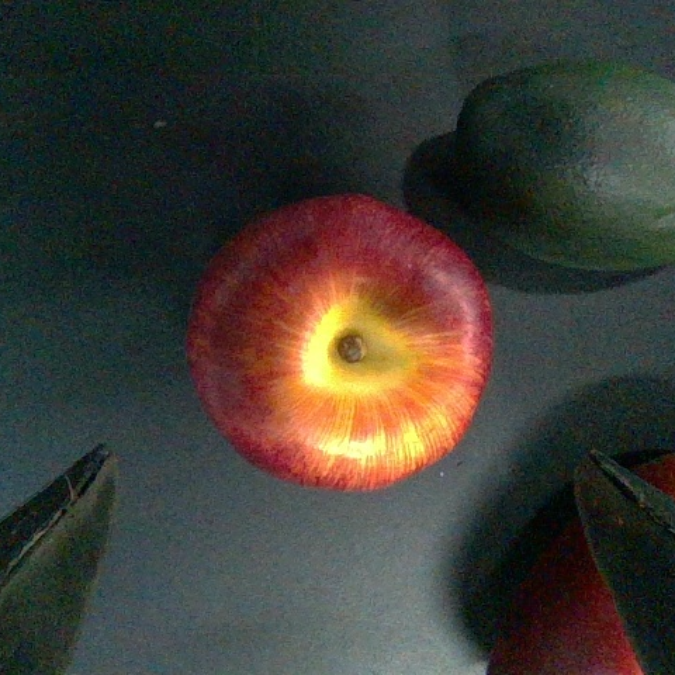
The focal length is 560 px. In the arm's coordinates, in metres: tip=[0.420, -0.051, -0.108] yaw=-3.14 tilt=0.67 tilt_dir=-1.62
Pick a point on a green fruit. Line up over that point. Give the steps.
Green fruit: at (602, 162)
Where the gripper would land: (327, 460)
Error right in the picture ≈ 0.074 m
Error up in the picture ≈ 0.079 m
Picture right, in the arm's axes = (cos(yaw), sin(yaw)) = (cos(-3.14), sin(-3.14)) = (-1.000, -0.002)
Picture up, in the arm's axes = (-sin(yaw), cos(yaw)) = (0.002, -1.000)
Move = error right × picture right + error up × picture up = 0.074 × (-1.000, -0.002) + 0.079 × (0.002, -1.000) = (-0.074, -0.079) m
Target = tip + move = (0.420, -0.051) + (-0.074, -0.079) = (0.346, -0.130) m
Distance to move = √((-0.074)² + (-0.079)²) = 0.108 m
Lined up already (within 0.02 m)? 0.108 ≥ 0.02, so no
